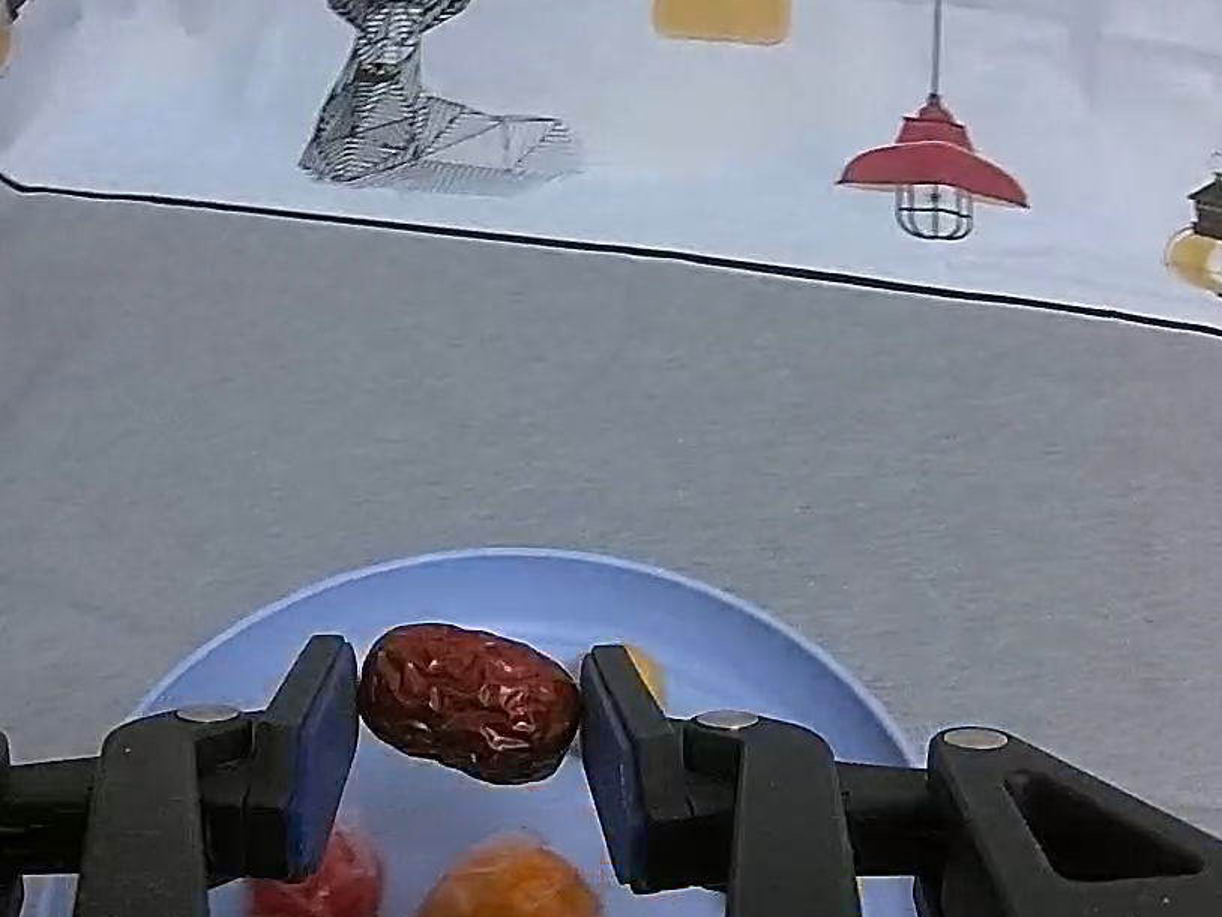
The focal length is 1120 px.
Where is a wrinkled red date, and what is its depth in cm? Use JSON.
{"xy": [460, 697], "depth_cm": 13.5}
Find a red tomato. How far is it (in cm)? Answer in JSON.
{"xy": [326, 913], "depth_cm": 21.4}
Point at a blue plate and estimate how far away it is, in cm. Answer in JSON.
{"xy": [718, 649], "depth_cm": 26.9}
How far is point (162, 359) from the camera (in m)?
0.396
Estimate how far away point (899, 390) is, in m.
0.360
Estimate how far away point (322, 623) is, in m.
0.280
